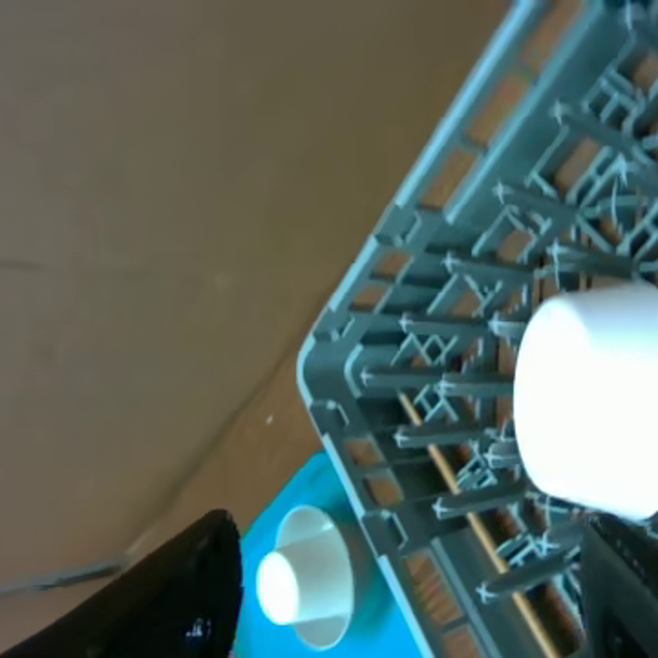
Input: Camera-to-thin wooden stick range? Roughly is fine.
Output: 39 centimeters
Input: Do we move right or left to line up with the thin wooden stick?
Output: right
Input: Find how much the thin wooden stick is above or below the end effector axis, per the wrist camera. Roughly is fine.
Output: down 26 centimeters
